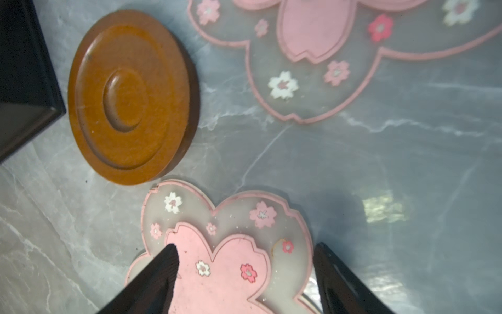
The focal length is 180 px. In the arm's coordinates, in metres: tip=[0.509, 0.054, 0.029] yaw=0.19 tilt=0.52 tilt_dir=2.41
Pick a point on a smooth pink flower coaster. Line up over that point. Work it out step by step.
Smooth pink flower coaster: pixel (232, 277)
Going straight down, the gripper lands at: (251, 238)
Gap right in the image: about -0.012 m
Gap up in the image: about -0.026 m
Image right, in the arm's axes = (cos(yaw), sin(yaw)) = (cos(0.19), sin(0.19)) = (0.982, 0.189)
Image up, in the arm's axes = (-sin(yaw), cos(yaw)) = (-0.189, 0.982)
Move = gap right * image right + gap up * image up = -0.012 * (0.982, 0.189) + (-0.026) * (-0.189, 0.982) = (-0.007, -0.028) m
Target = tip + move = (0.509, 0.054) + (-0.007, -0.028) = (0.502, 0.026) m
Distance to move = sqrt((-0.007)^2 + (-0.028)^2) = 0.029 m
Already lined up (within 0.02 m)? 0.029 >= 0.02, so no
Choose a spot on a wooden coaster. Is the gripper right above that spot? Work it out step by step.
Wooden coaster: pixel (135, 105)
Going straight down, the gripper lands at: (251, 238)
Gap right in the image: about -0.082 m
Gap up in the image: about 0.080 m
Image right, in the arm's axes = (cos(yaw), sin(yaw)) = (cos(0.19), sin(0.19)) = (0.982, 0.189)
Image up, in the arm's axes = (-sin(yaw), cos(yaw)) = (-0.189, 0.982)
Move = gap right * image right + gap up * image up = -0.082 * (0.982, 0.189) + 0.080 * (-0.189, 0.982) = (-0.096, 0.063) m
Target = tip + move = (0.509, 0.054) + (-0.096, 0.063) = (0.413, 0.117) m
Distance to move = sqrt((-0.096)^2 + 0.063^2) = 0.115 m
Lined up (within 0.02 m)? 0.115 >= 0.02, so no
